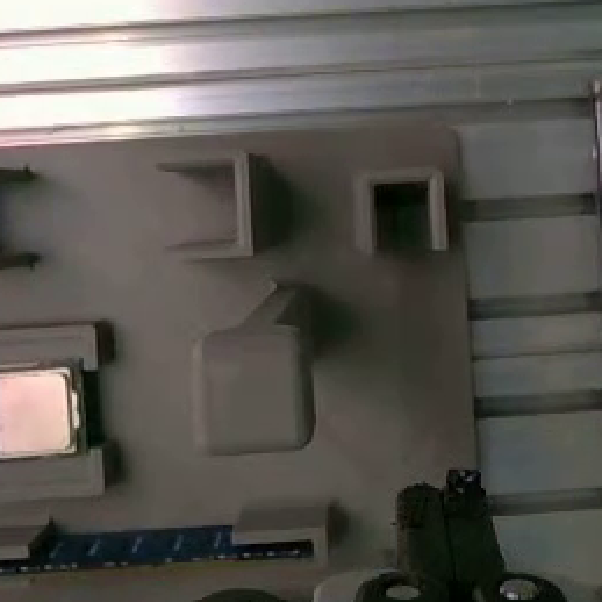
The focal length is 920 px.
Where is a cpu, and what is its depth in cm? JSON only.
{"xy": [33, 410], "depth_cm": 34.9}
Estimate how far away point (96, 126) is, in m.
0.374
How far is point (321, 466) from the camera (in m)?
0.365
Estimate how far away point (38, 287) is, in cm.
36.5
